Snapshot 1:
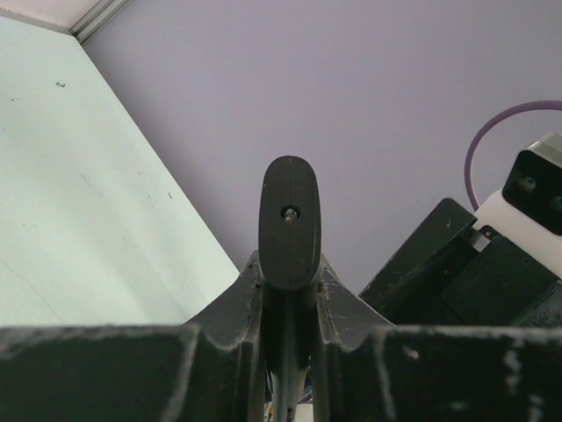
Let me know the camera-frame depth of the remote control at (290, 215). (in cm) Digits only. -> 9
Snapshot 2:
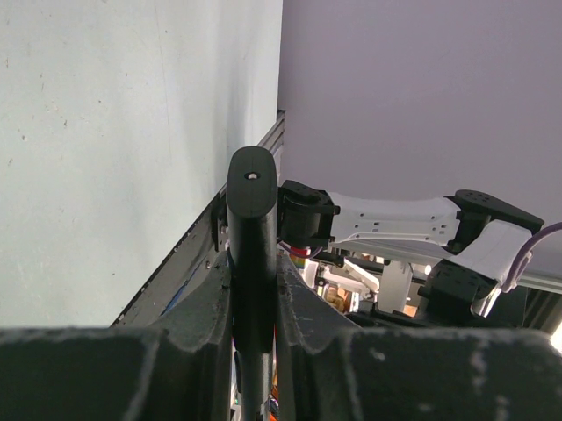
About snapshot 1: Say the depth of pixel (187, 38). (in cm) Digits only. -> 82
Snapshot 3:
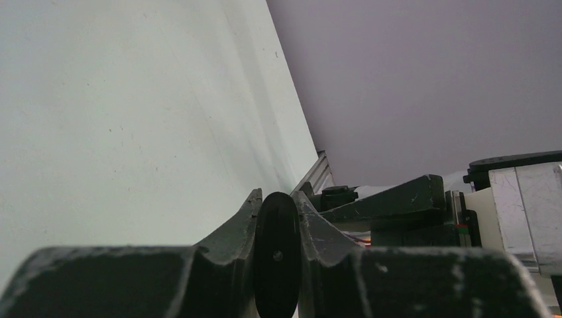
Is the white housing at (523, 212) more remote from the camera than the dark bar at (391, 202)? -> No
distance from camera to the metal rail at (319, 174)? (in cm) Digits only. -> 83
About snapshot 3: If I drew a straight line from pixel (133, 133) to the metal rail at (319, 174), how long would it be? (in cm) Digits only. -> 58
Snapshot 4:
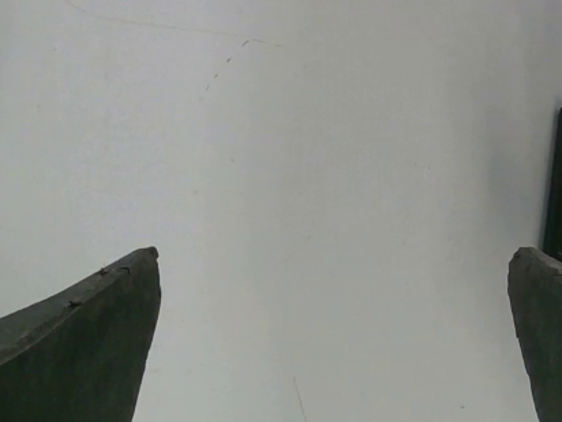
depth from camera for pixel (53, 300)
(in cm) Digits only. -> 12
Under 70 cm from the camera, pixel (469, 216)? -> Yes
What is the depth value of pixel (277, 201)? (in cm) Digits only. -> 42
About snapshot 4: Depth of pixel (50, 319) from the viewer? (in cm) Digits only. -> 10
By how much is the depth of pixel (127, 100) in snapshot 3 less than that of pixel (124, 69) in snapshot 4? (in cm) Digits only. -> 6
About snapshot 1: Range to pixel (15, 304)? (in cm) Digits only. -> 41
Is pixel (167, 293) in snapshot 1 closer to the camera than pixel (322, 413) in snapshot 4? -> No
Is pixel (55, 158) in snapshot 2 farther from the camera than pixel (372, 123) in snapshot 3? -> No
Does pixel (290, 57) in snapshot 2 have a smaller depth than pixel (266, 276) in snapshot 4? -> No
